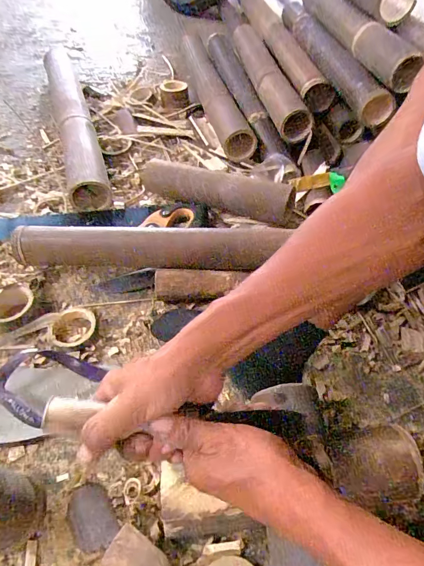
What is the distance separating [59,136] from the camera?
850 mm

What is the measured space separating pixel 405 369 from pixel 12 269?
2.082 feet

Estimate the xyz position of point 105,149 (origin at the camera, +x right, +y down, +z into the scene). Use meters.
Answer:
(-0.240, -0.301, 0.837)

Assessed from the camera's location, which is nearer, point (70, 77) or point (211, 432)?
point (211, 432)

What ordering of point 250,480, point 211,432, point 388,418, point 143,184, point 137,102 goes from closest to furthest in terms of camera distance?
point 250,480 < point 211,432 < point 388,418 < point 143,184 < point 137,102

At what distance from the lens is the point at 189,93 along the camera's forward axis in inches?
37.39

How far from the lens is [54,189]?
2.428ft

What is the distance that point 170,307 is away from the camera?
58.6 cm

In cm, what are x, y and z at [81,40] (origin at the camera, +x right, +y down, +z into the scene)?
(-41.0, -76.1, 116.7)

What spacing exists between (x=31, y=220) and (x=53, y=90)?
0.452 m

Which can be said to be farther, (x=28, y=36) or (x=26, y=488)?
(x=28, y=36)

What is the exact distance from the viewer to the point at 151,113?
36.19 inches

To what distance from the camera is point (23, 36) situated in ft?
3.760

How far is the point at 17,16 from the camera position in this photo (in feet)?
4.009

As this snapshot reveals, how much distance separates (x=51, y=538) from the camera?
0.392 m

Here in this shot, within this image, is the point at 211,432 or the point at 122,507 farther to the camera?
the point at 122,507

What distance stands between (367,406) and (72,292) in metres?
0.470

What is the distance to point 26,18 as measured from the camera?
4.077 ft

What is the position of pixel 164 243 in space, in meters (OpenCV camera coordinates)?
(-0.074, -0.061, 0.577)

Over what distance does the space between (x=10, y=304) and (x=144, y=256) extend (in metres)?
0.207

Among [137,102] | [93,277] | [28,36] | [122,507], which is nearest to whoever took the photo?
[122,507]

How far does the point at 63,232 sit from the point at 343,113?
61.5 centimetres

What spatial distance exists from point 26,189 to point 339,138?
2.209 feet
